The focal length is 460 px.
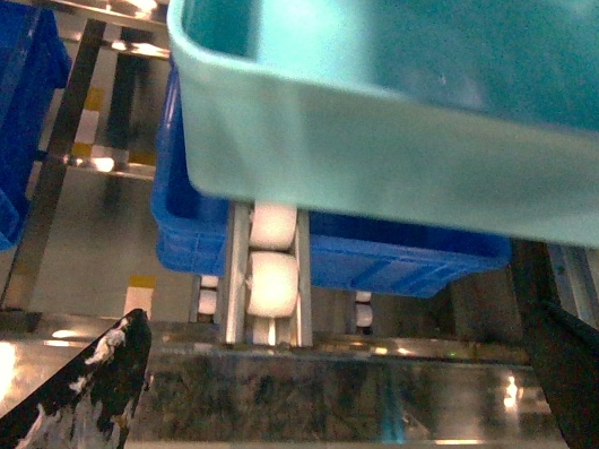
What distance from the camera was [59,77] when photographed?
0.603 m

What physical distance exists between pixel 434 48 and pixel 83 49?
1.879 ft

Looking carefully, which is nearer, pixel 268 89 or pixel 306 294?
pixel 268 89

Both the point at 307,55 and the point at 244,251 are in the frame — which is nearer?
the point at 244,251

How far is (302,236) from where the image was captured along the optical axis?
22.9 cm

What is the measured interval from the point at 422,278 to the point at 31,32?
544 mm

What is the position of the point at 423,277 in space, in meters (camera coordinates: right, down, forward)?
(0.155, 0.067, 0.578)

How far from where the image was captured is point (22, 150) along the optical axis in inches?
19.75

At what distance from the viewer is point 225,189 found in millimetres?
232

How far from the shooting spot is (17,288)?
0.516 meters

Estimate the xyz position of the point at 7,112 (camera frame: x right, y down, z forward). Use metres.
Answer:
(-0.283, -0.109, 0.441)

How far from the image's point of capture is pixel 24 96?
0.490 meters

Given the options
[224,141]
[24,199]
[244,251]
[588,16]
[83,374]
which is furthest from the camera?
[24,199]

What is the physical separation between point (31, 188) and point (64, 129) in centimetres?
9.7

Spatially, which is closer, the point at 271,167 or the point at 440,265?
the point at 271,167

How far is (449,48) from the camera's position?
1.103ft

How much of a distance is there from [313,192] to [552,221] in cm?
12.2

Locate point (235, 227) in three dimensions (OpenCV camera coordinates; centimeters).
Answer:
(-3.1, 0.2, 22.0)

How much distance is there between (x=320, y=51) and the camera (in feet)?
0.951

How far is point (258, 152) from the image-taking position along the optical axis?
185mm

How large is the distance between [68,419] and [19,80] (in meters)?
0.509

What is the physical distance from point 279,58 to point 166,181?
0.208 metres

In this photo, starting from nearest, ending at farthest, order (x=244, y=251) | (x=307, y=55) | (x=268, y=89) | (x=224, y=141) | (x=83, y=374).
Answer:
(x=83, y=374) < (x=268, y=89) < (x=224, y=141) < (x=244, y=251) < (x=307, y=55)
